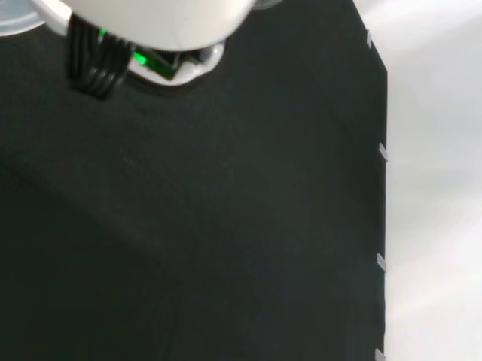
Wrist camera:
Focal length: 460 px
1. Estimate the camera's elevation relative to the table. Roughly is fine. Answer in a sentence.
It's 287 mm up.
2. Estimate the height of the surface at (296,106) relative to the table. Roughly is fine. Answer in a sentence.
Its height is 0 mm.
